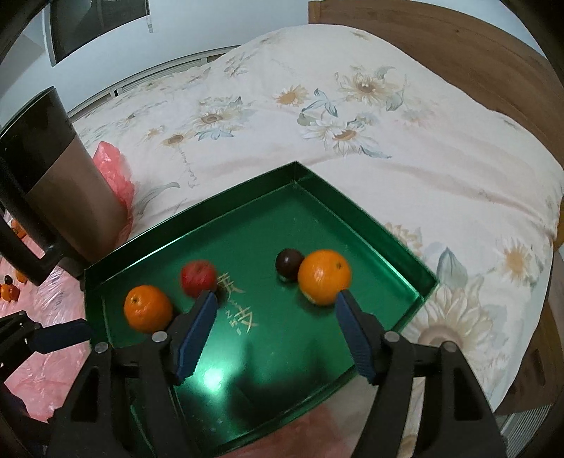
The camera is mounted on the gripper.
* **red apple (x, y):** (198, 278)
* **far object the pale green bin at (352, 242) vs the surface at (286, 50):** Not in this picture
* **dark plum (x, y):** (288, 264)
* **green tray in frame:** True
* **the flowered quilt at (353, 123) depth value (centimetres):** 36.8
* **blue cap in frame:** False
